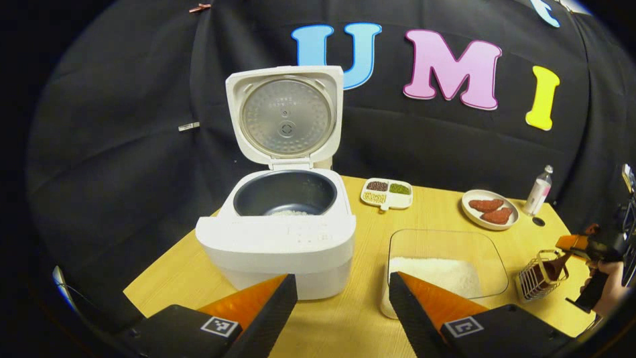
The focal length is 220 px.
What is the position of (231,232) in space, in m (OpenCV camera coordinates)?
(-0.113, 0.077, 0.254)

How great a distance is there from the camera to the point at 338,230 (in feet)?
0.821

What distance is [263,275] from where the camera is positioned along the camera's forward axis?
10.20 inches

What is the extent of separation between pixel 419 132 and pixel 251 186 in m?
0.571

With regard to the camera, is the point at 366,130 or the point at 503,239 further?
the point at 366,130

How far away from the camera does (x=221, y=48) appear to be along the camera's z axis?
708 mm

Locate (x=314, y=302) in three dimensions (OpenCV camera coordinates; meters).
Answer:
(-0.012, 0.248, 0.325)

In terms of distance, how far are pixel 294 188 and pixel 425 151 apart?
0.484 metres

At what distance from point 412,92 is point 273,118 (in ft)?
1.574

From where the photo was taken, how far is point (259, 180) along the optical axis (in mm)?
464

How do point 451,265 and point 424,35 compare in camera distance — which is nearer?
point 451,265

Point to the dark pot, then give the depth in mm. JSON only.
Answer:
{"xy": [285, 194], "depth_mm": 506}

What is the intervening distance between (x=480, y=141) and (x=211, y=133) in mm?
1112

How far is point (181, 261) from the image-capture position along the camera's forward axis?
40.0 centimetres

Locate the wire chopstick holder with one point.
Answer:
(541, 277)

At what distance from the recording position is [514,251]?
355 millimetres

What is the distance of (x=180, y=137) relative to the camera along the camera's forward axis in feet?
2.642

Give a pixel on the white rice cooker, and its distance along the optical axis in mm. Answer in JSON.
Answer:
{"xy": [275, 240], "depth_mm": 242}

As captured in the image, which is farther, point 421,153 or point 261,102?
point 421,153

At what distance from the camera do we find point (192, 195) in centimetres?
91.2
